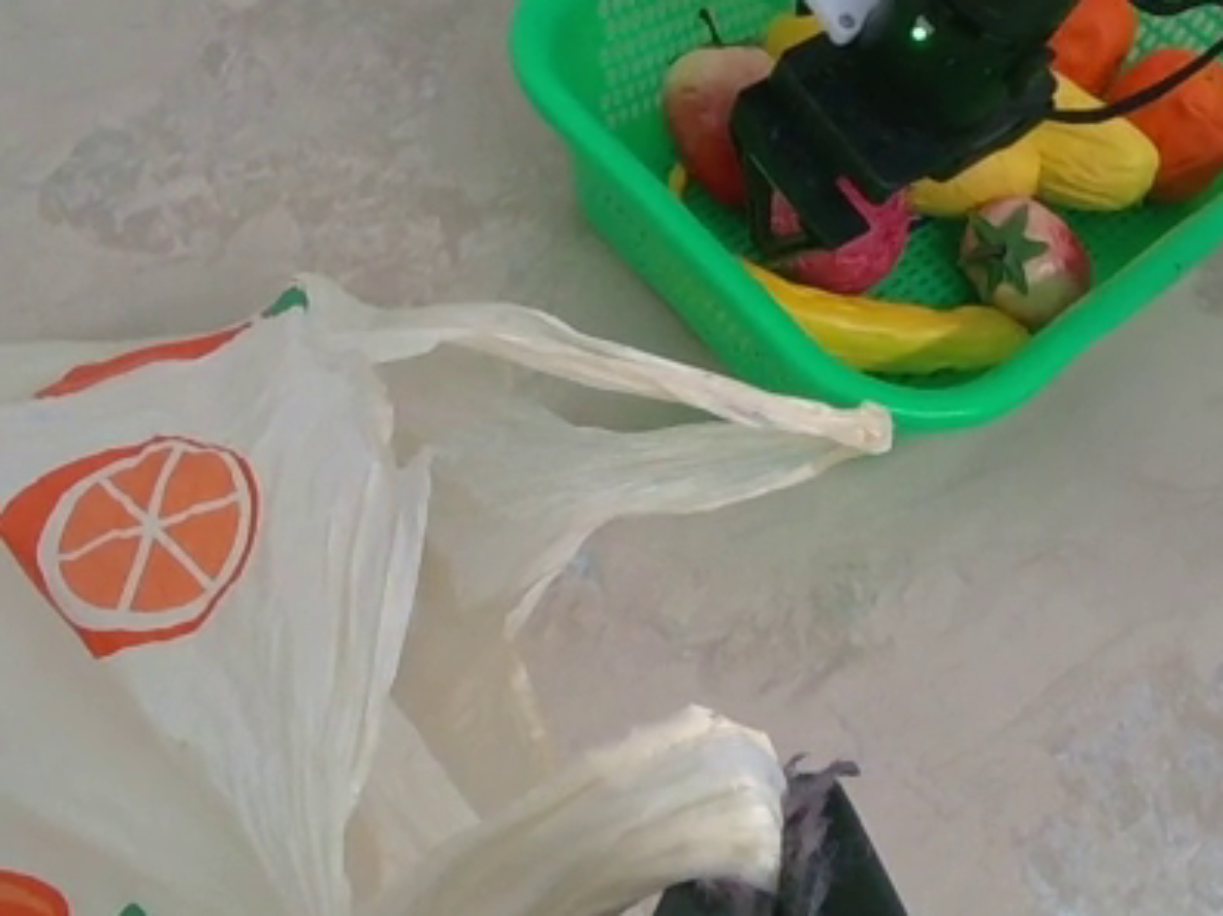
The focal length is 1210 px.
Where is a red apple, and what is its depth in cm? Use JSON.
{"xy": [701, 85], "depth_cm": 53.8}
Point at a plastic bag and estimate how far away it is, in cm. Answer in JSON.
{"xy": [153, 682], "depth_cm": 22.3}
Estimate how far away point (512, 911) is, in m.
0.100
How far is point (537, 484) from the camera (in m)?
0.445
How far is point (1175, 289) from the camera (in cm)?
62.1
